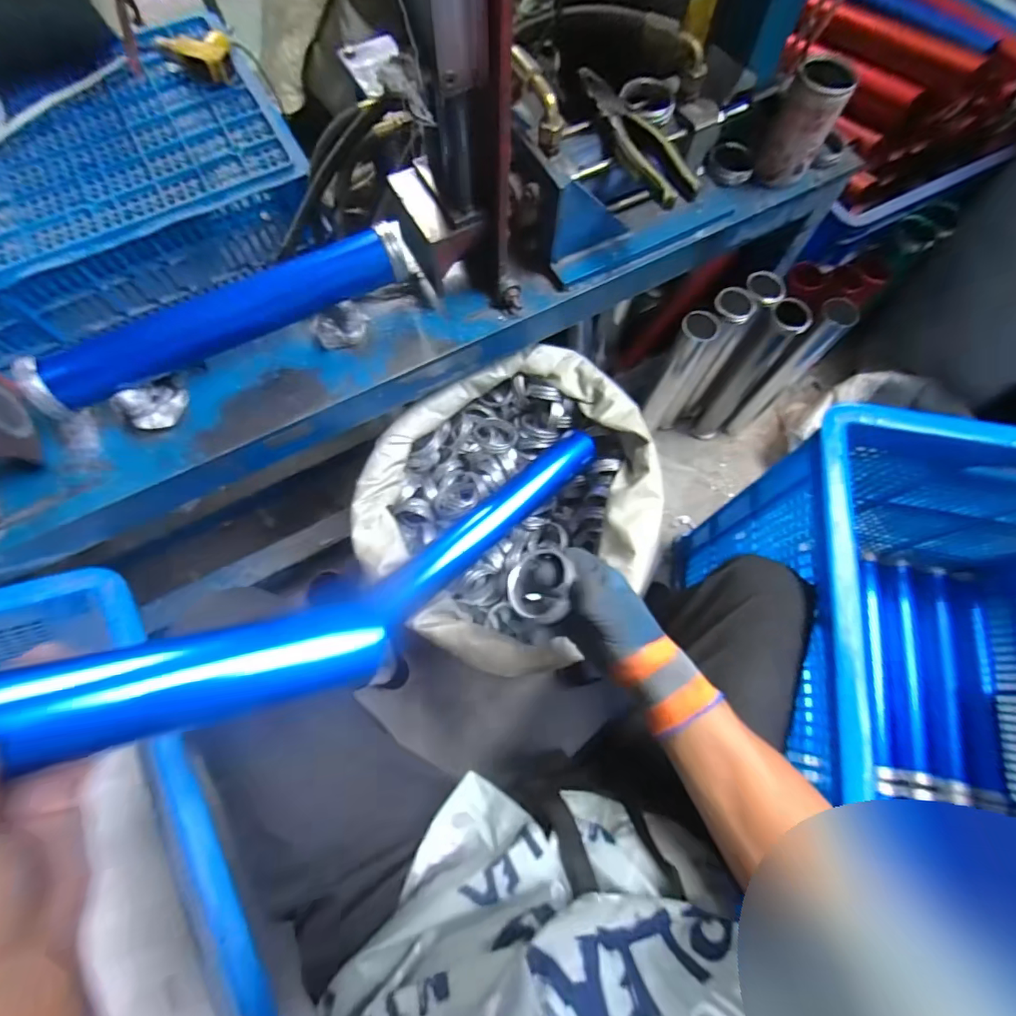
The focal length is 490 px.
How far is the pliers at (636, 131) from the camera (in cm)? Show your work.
Opposite edges: (577, 73), (697, 194)
Actual size across the line of sight ≈ 17.6 cm
Size in the image = √((697 − 577)² + (194 − 73)²) = 170 px
Distance from the camera = focal length × actual size / size in the image = 490 × 17.6 / 170 = 50.7 cm
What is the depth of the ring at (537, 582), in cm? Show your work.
Opposite edges: (541, 547), (541, 626)
Actual size across the line of sight ≈ 6.4 cm
Size in the image = 626 − 547 = 79 px
Distance from the camera = focal length × actual size / size in the image = 490 × 6.4 / 79 = 39.7 cm
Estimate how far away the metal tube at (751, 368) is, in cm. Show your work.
Opposite edges: (802, 302), (692, 434)
Actual size across the line of sight ≈ 31.5 cm
Size in the image = √((802 − 692)² + (434 − 302)²) = 172 px
Distance from the camera = focal length × actual size / size in the image = 490 × 31.5 / 172 = 89.7 cm
